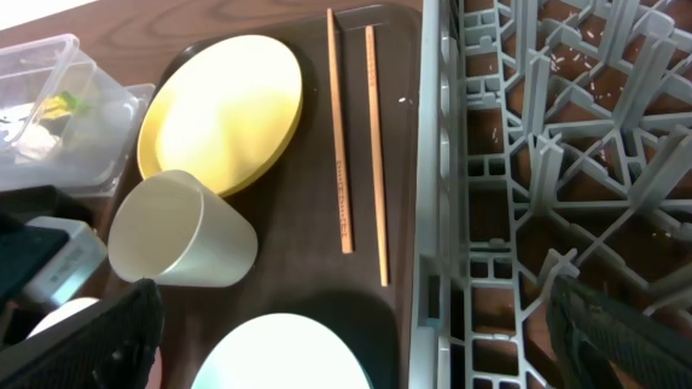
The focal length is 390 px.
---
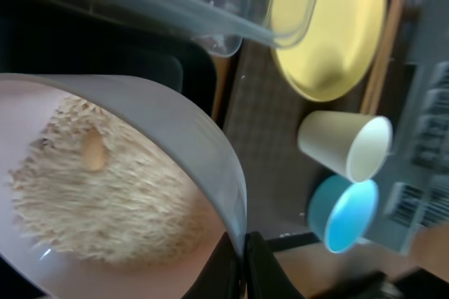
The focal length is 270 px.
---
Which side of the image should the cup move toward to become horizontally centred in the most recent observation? left
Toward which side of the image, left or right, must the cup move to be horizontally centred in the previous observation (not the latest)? right
